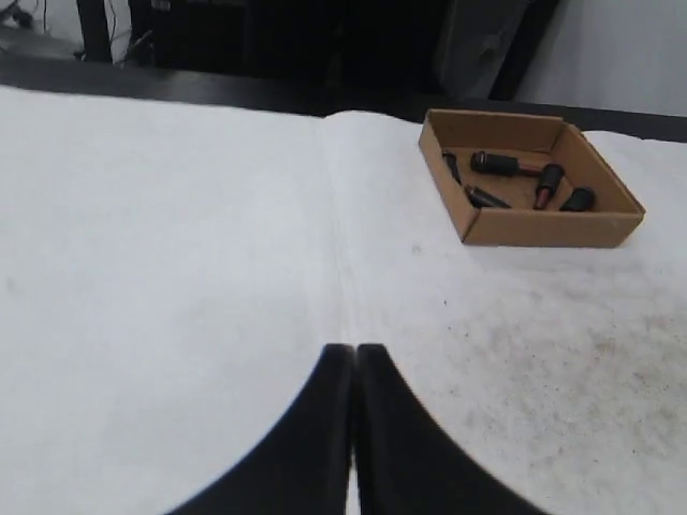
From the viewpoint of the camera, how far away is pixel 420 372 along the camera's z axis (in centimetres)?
34.2

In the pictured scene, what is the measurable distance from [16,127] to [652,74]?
3.667ft

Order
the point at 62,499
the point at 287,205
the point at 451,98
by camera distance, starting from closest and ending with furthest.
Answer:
1. the point at 62,499
2. the point at 287,205
3. the point at 451,98

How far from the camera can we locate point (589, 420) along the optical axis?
13.43 inches

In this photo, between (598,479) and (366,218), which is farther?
(366,218)

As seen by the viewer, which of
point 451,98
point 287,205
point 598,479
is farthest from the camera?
point 451,98

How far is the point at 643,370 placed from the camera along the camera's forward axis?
38.0 cm

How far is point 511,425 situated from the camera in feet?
1.073

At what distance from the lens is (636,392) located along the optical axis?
1.198ft

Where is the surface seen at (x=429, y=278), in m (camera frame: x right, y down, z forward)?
(0.066, 0.034, 0.406)

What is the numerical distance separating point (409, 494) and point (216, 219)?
36.2cm

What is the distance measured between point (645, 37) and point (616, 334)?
931 mm

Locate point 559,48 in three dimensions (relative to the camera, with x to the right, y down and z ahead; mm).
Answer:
(544, -469, 1352)

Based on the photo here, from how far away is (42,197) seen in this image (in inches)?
15.30

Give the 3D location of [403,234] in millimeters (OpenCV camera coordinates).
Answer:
(48, 0, 436)

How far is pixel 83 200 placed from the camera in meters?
0.396

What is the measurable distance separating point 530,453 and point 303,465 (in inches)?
11.35

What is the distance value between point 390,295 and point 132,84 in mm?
346

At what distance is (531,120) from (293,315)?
1.126ft

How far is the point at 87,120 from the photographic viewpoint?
468 millimetres

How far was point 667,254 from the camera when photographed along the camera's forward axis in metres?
0.488

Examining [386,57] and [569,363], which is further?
[386,57]
